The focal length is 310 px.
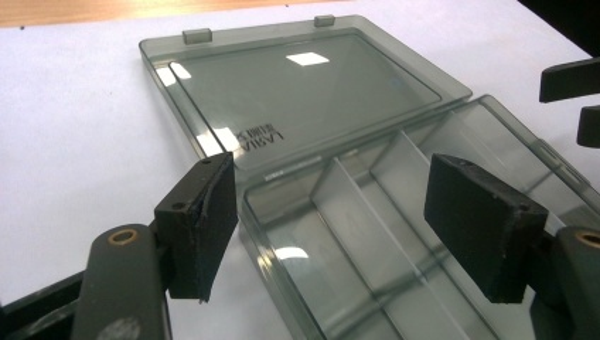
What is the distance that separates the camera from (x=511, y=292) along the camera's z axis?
0.069m

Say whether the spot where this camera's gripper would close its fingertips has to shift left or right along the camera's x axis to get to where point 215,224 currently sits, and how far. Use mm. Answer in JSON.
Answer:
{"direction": "left", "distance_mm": 31}

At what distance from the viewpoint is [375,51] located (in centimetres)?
28.6

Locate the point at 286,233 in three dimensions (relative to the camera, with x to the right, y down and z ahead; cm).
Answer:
(-0.7, 3.4, 16.5)

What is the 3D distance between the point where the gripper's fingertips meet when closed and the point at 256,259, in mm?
64

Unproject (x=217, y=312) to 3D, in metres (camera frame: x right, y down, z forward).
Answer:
(-0.037, 0.063, 0.136)

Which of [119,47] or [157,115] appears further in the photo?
[119,47]

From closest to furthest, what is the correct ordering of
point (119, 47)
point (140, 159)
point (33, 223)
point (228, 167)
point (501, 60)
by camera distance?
point (228, 167) < point (33, 223) < point (140, 159) < point (119, 47) < point (501, 60)

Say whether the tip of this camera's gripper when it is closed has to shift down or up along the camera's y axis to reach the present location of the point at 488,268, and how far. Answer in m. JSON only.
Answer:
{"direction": "down", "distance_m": 0.021}

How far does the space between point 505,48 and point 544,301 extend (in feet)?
1.284

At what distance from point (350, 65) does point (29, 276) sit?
0.246 meters

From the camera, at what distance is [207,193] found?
2.99 inches

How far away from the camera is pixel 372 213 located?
137 millimetres

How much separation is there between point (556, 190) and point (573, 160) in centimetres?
10.9

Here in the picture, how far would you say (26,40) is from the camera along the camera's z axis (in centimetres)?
19.0

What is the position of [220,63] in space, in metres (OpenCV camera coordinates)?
(-0.058, -0.078, 0.223)

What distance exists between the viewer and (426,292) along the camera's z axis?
0.124 m

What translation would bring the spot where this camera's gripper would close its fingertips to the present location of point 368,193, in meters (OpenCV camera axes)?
(0.033, 0.013, 0.083)

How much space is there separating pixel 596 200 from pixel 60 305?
262mm

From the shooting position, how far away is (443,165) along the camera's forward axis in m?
0.088

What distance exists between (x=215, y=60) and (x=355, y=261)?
0.555 ft

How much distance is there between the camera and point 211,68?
21.8 cm

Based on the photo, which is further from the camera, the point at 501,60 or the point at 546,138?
the point at 501,60

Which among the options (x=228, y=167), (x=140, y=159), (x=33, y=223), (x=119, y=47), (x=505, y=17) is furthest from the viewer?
(x=505, y=17)

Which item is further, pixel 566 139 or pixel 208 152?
pixel 566 139

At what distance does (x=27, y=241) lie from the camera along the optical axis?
0.132 meters

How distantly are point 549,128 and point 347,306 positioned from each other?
279mm
